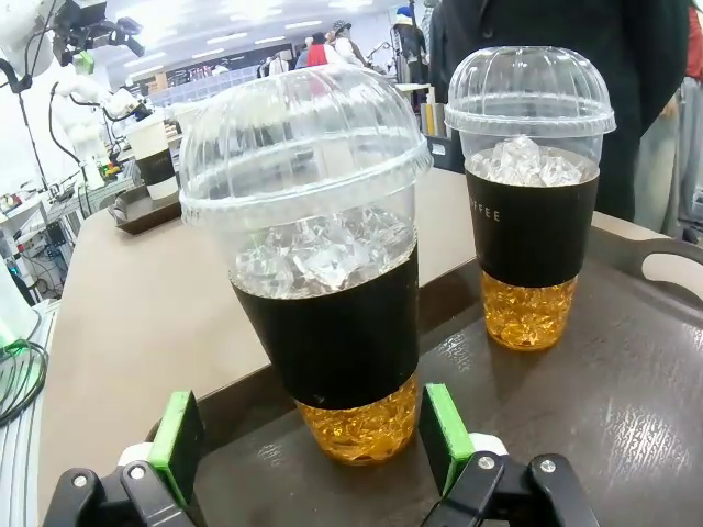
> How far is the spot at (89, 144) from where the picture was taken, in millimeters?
1953
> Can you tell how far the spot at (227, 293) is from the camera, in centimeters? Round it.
37
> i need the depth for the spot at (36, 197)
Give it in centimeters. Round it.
187
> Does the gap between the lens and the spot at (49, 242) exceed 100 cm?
Yep.
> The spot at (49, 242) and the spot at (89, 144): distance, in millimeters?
685
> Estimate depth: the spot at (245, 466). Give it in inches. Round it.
8
